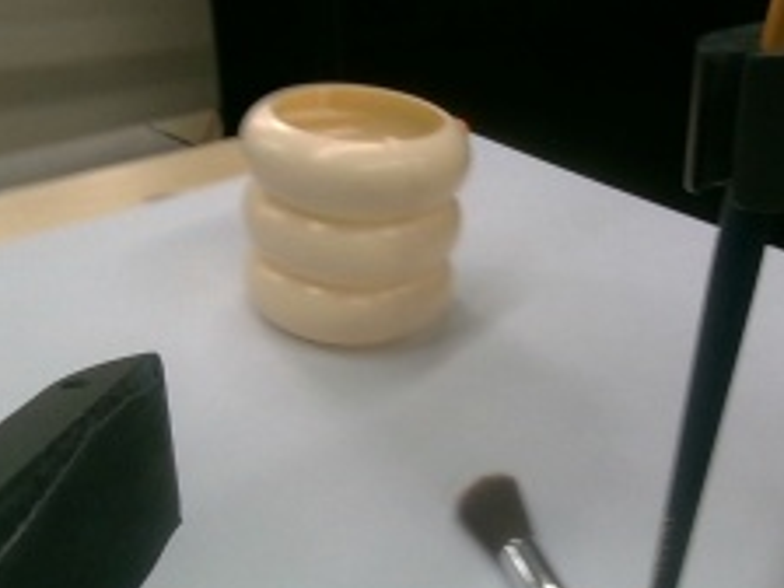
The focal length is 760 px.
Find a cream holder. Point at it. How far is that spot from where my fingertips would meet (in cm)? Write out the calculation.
Where the fingertips would meet: at (509, 383), depth ≈ 11.4 cm
Cream holder: at (358, 152), depth ≈ 30.7 cm
Forward = object depth − fingertip depth = 30.7 − 11.4 = 19.3 cm
Right of the fingertips ≈ -4.4 cm
Down from the fingertips ≈ -8.1 cm
Straight-line distance = √(forward² + right² + down²) = √(19.3² + (-4.4)² + (-8.1)²) = 21.4 cm
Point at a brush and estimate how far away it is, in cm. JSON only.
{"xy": [491, 509], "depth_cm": 26.6}
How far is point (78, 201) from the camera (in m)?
0.497
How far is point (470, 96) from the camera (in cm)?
105.3
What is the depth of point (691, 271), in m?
0.476
